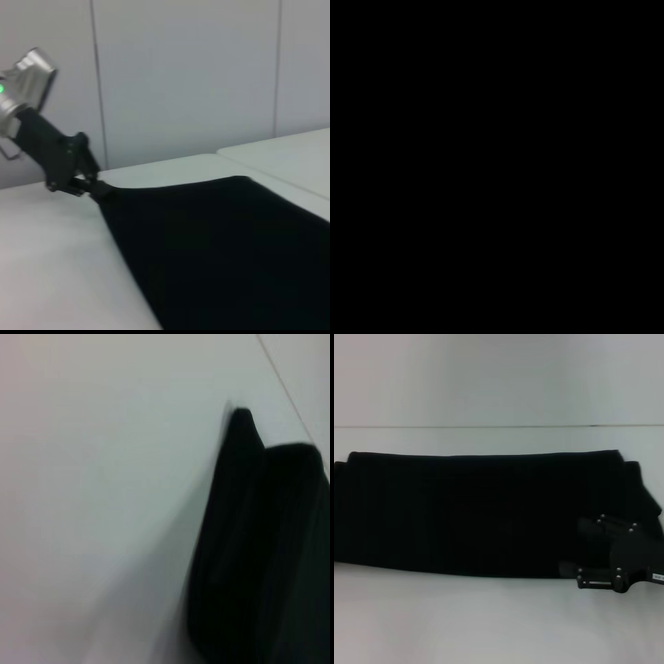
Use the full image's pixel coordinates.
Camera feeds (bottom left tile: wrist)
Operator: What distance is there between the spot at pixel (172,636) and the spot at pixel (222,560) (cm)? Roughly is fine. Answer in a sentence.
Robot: The segment joining the spot at pixel (172,636) and the spot at pixel (222,560) has a length of 6 cm.
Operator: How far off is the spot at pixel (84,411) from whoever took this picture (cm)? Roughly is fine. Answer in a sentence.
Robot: As far as I can tell, the spot at pixel (84,411) is 20 cm from the camera.
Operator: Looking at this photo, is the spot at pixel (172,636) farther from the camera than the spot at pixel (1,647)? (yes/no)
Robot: Yes
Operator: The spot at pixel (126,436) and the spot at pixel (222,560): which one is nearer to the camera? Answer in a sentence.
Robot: The spot at pixel (126,436) and the spot at pixel (222,560) differ in depth, and the closer of them is the spot at pixel (126,436).
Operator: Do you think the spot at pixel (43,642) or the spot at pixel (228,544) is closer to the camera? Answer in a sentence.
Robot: Looking at the spot at pixel (43,642) and the spot at pixel (228,544), the camera sits closer to the spot at pixel (43,642).
